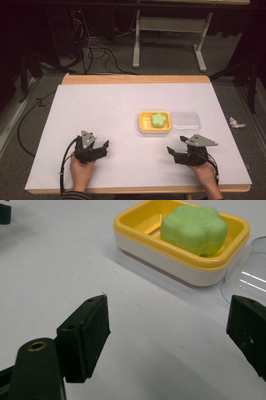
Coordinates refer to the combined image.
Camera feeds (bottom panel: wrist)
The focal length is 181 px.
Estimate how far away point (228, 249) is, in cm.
15.7
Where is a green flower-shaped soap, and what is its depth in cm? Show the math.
Pixel: (193, 228)
Opposite edges: (162, 217), (225, 238)
Size in pixels = √((225 - 162)² + (238 - 217)²) = 66 px
Real size ≈ 6.4 cm
Distance = focal length × real size / size in pixels = 181 × 6.4 / 66 = 17.6 cm
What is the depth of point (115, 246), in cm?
22.4
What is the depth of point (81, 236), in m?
0.24
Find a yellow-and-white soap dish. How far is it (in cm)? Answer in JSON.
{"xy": [160, 254], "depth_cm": 17.0}
